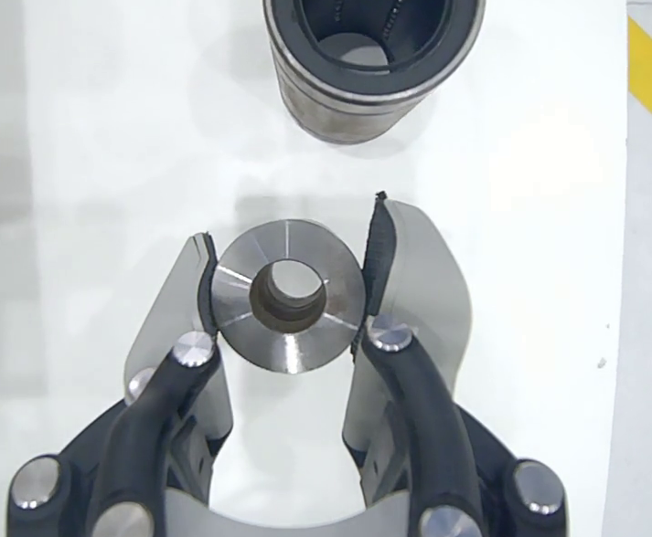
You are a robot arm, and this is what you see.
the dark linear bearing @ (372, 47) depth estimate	161 mm
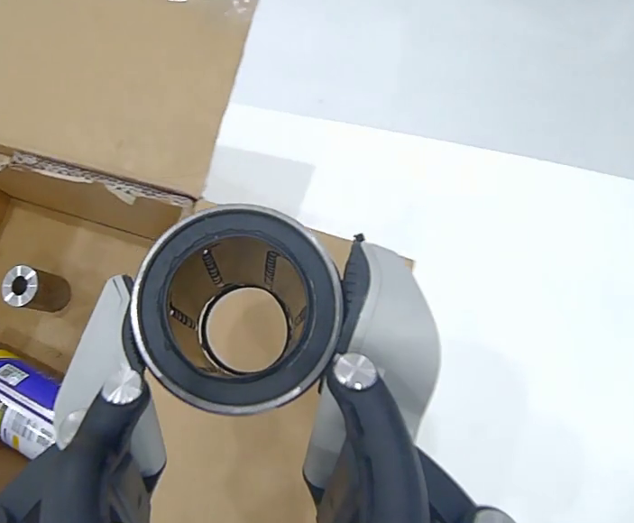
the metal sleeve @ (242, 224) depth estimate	106 mm
